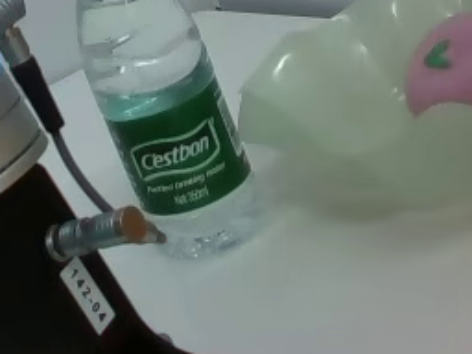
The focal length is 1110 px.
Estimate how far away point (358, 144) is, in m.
0.595
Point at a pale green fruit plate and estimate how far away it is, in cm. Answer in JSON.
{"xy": [323, 100], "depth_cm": 61.5}
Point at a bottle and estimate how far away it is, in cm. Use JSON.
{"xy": [146, 63], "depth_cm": 52.4}
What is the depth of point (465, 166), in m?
0.490
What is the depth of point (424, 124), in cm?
48.0
